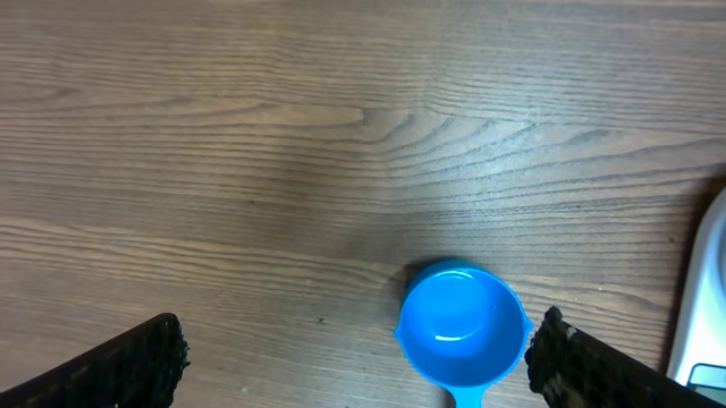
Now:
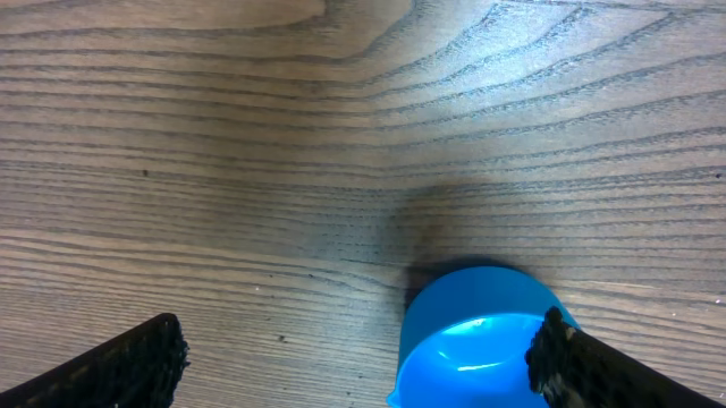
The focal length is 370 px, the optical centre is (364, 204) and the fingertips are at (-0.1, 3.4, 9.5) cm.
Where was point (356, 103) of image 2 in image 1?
[378, 164]
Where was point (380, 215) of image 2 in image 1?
[389, 230]
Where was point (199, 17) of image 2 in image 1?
[298, 119]
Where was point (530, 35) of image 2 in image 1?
[467, 132]
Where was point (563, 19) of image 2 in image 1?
[482, 125]
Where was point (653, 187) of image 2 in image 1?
[545, 213]
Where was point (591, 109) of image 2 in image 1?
[503, 169]
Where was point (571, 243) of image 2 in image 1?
[504, 248]
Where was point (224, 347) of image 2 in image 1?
[279, 328]
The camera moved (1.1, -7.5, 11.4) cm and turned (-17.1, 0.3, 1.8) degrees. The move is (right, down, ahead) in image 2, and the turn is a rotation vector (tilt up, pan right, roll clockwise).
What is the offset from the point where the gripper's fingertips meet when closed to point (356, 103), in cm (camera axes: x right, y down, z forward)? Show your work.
In image 1: (378, 164)
Lens distortion: small
Without the rotation = (378, 164) rotated by (17.1, -0.3, -1.8) degrees = (374, 44)
Disparity in y = 44 - 103 = -59 px
Pixels from centre = 44 - 204 = -160 px
Depth = (focal length × move down - pixels from centre × move ahead) / disparity = (370 × (-7.5) - (-160) × 11.4) / (-59) = (-2775 - (-1824)) / (-59) = -951 / (-59) = 16.1 cm
Right of the camera = (x - centre x) × depth / focal length = (356 - 364) × 16.1 / 370 = -0.3 cm
Down from the camera = (y - centre y) × depth / focal length = (103 - 204) × 16.1 / 370 = -4.4 cm
Offset = (right, down, depth) - fingertips = (-0.3, -4.4, 16.1) - (-0.1, 3.4, 9.5) = (-0.2, -7.8, 6.6) cm
If I closed now, would that point be between the fingertips? no
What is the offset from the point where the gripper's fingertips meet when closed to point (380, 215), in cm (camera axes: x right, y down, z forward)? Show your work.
In image 1: (389, 230)
Lens distortion: small
Without the rotation = (389, 230) rotated by (17.1, -0.3, -1.8) degrees = (387, 117)
Disparity in y = 117 - 215 = -98 px
Pixels from centre = 117 - 204 = -87 px
Depth = (focal length × move down - pixels from centre × move ahead) / disparity = (370 × (-7.5) - (-87) × 11.4) / (-98) = (-2775 - (-991.8)) / (-98) = -1783.2 / (-98) = 18.2 cm
Right of the camera = (x - centre x) × depth / focal length = (380 - 364) × 18.2 / 370 = 0.8 cm
Down from the camera = (y - centre y) × depth / focal length = (215 - 204) × 18.2 / 370 = 0.5 cm
Offset = (right, down, depth) - fingertips = (0.8, 0.5, 18.2) - (-0.1, 3.4, 9.5) = (0.9, -2.9, 8.7) cm
If I closed now, would that point be between the fingertips? no
